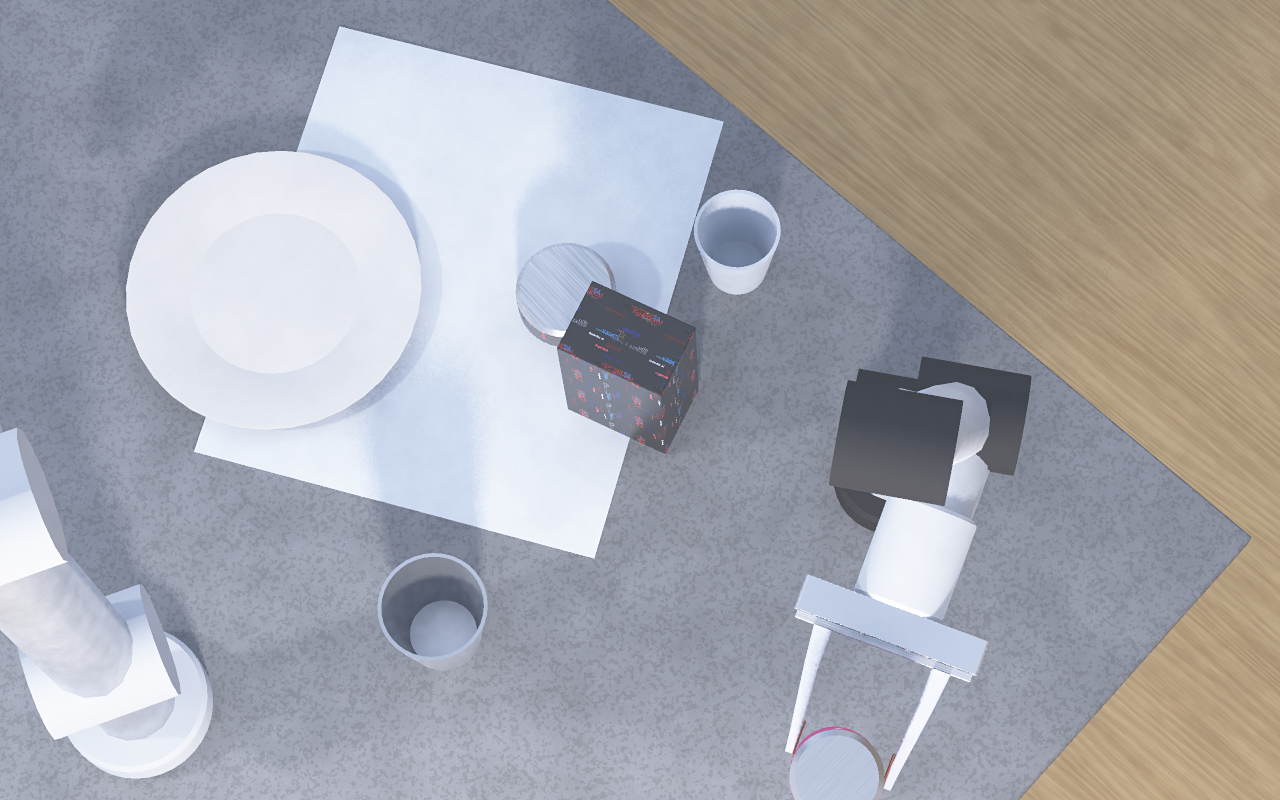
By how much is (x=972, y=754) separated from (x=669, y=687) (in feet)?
0.829

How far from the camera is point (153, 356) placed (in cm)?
250.6

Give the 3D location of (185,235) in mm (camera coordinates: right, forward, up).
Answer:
(-392, 2543, 142)

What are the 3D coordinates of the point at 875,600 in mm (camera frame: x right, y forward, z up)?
(167, 2088, -142)

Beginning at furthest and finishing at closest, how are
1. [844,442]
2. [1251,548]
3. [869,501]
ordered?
[1251,548] > [869,501] > [844,442]

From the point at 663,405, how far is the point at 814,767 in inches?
16.38

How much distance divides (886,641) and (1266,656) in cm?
139.0

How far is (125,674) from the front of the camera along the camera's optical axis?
2227mm

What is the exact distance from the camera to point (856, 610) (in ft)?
6.851

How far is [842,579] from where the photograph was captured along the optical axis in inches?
96.16

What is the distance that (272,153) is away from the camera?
2559mm

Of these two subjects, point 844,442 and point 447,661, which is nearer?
point 844,442

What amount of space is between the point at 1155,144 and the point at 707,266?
48.75 inches

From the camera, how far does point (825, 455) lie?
247.6cm

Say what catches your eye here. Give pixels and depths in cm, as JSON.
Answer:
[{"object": "cup", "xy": [434, 610], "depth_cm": 244.2}, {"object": "can", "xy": [558, 287], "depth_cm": 249.1}]

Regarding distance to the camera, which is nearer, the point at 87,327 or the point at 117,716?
the point at 117,716

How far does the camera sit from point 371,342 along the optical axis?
2.507 metres

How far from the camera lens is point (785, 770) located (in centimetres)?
239.5
